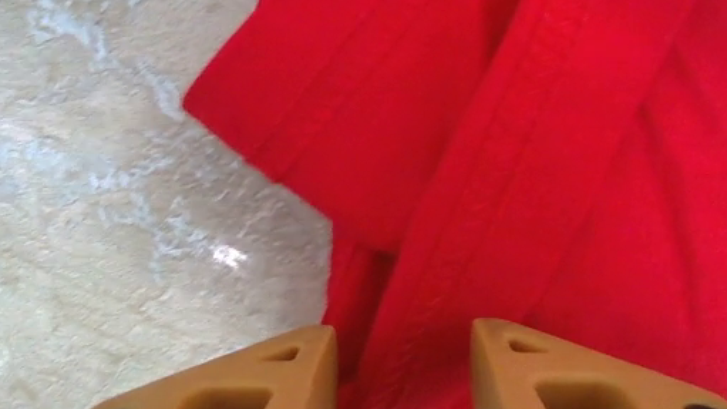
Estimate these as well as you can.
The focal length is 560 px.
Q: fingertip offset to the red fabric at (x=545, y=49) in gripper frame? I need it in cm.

2.6 cm to the right, 4.3 cm up, 2.9 cm forward

